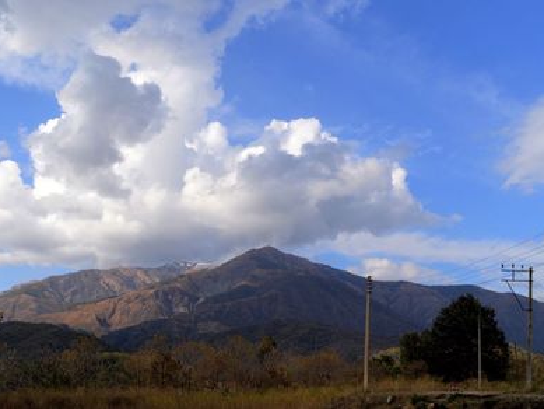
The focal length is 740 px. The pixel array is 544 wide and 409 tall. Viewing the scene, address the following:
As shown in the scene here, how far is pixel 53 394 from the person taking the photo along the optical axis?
143 ft

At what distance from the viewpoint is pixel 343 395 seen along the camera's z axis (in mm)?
36901

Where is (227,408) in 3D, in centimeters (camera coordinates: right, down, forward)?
(-251, 1138, 4149)

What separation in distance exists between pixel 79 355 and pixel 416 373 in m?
33.2

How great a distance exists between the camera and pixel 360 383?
196ft

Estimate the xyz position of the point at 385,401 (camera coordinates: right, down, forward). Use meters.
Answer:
(4.72, 8.21, 31.33)

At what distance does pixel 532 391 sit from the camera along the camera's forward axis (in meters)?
33.6

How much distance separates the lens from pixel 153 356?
6681cm

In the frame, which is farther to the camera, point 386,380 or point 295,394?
point 386,380

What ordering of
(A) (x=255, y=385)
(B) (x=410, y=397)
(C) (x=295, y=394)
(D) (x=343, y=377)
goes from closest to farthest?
(B) (x=410, y=397), (C) (x=295, y=394), (A) (x=255, y=385), (D) (x=343, y=377)

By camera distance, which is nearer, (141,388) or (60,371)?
(141,388)

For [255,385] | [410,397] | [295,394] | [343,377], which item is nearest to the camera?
[410,397]

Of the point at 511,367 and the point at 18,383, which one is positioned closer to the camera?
the point at 18,383

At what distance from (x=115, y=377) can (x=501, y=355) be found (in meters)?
38.9

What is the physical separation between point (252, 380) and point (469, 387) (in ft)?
61.5

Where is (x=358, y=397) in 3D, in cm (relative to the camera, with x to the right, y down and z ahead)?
(392, 871, 3389)

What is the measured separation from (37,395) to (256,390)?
605 inches

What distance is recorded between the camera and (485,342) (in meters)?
75.5

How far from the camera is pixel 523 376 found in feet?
245

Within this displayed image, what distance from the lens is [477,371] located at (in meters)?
73.5

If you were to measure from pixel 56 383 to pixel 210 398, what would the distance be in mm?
19241

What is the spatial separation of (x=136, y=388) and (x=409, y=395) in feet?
78.3

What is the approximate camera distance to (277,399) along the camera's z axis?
43.7 m
